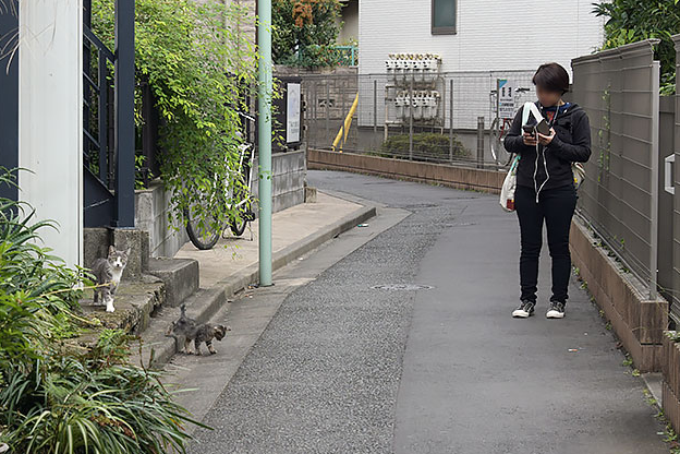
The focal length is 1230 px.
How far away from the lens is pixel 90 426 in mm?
4998

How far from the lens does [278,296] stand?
11.8 meters

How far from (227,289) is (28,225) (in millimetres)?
3461

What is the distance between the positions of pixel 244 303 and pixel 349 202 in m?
10.2

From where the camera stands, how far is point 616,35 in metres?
12.2

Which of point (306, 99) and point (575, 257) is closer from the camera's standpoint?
point (575, 257)

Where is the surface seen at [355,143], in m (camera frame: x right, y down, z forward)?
(0.42, -2.22, 32.85)

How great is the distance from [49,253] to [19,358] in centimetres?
336

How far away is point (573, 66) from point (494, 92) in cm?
1286

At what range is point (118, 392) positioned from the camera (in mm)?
5446

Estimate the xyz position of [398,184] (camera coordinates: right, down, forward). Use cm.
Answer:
(128, -92, 2707)

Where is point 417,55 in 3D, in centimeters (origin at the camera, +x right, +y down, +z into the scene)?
(202, -445, 3201)

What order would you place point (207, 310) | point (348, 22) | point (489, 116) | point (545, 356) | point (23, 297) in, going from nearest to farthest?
point (23, 297) → point (545, 356) → point (207, 310) → point (489, 116) → point (348, 22)

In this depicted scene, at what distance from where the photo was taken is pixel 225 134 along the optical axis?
11.8 metres

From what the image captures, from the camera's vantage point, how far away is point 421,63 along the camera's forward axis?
31664 mm

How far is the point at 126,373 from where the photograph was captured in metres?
5.62

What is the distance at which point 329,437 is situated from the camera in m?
6.62

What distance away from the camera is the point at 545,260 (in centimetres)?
1354

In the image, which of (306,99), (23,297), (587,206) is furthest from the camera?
(306,99)

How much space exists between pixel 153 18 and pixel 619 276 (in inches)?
200

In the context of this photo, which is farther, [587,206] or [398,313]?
[587,206]

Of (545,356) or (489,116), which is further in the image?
(489,116)

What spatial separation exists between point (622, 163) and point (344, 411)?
3.90 metres
